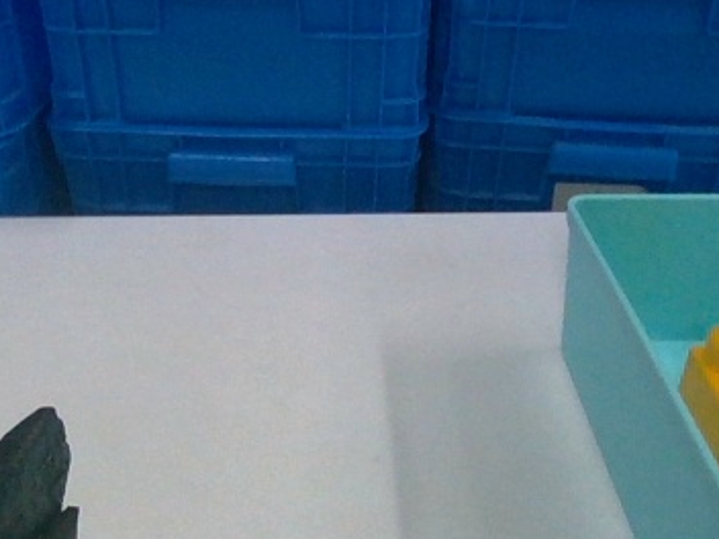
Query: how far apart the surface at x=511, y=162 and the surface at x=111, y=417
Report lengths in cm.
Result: 41.4 centimetres
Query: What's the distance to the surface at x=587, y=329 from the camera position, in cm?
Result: 43.7 centimetres
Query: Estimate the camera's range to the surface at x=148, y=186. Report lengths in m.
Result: 0.692 metres
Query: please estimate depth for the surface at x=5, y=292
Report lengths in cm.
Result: 55.0 centimetres
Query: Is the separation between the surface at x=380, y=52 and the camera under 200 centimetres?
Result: Yes
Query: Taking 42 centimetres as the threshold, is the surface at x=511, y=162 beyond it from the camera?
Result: Yes
